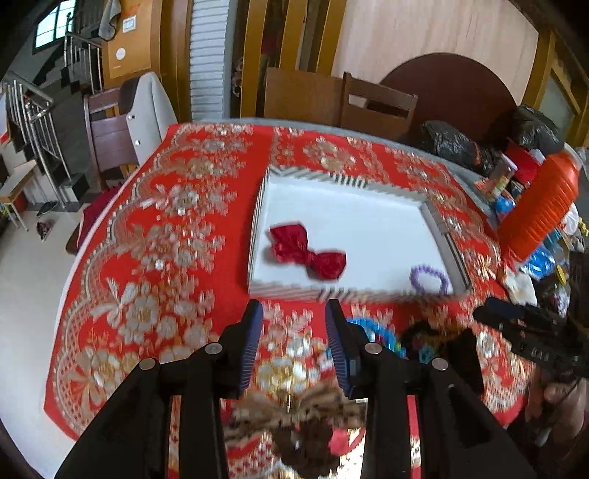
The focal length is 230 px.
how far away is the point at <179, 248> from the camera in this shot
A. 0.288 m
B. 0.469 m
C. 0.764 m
A
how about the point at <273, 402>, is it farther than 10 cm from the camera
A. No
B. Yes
B
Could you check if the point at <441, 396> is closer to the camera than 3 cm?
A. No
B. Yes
A
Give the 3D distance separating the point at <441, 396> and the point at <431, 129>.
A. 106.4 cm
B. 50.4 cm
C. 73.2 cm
A
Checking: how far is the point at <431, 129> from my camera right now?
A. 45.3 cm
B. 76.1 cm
B
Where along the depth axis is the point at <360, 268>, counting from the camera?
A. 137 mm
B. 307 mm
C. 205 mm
B
